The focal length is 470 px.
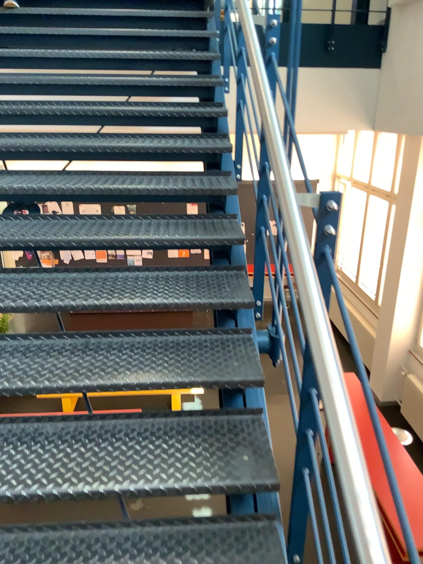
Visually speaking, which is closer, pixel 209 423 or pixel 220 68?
pixel 209 423

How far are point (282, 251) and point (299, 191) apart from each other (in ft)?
1.18

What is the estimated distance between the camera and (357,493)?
0.62m

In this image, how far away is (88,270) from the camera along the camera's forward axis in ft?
6.67

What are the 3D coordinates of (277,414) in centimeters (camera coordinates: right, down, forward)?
(22, 45, 153)

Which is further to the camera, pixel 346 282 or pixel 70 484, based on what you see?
pixel 70 484

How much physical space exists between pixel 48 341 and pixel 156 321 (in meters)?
0.42

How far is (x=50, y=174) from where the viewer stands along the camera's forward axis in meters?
2.29

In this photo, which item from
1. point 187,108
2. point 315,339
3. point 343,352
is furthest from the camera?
point 187,108

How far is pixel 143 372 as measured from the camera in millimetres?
1637

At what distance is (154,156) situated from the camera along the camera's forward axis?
8.36ft

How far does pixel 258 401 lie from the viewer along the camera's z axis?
1714 millimetres

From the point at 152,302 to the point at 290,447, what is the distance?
0.73m

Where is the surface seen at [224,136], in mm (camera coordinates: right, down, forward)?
(81, -802, 2695)

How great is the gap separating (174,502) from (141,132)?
2012 millimetres

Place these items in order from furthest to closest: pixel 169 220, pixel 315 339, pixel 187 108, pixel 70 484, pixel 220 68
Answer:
pixel 220 68, pixel 187 108, pixel 169 220, pixel 70 484, pixel 315 339

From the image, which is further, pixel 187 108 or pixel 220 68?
pixel 220 68

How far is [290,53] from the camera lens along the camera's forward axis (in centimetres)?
163

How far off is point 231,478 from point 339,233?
785 millimetres

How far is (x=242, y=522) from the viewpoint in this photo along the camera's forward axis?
4.63ft

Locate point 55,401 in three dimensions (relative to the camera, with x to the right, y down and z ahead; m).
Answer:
(-0.53, 0.43, 1.60)

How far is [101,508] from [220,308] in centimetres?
85

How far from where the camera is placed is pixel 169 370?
1.65 meters
